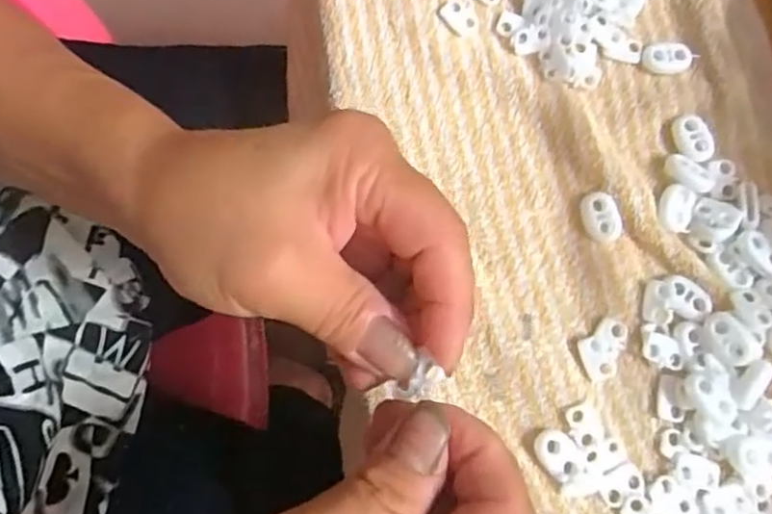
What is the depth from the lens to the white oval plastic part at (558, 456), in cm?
25.9
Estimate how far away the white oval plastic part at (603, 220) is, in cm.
28.4
